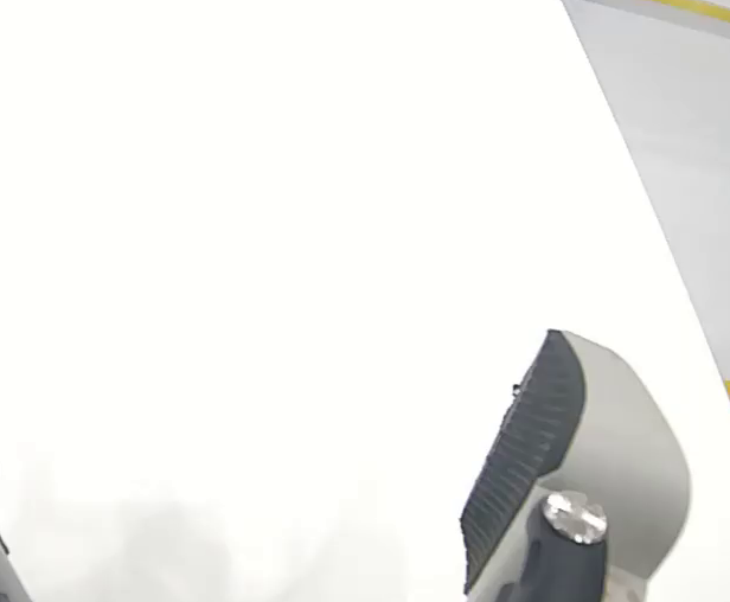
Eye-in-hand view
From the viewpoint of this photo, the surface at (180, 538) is 18.3 cm away.
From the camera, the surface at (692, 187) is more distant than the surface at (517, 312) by 131.1 cm.
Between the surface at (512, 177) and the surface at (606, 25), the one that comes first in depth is the surface at (512, 177).
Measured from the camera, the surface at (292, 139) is 29.7 cm away.
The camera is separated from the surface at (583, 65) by 41.4 cm.
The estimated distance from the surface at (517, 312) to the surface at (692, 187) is 154.2 cm.
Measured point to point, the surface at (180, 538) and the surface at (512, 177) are 24.7 cm apart.
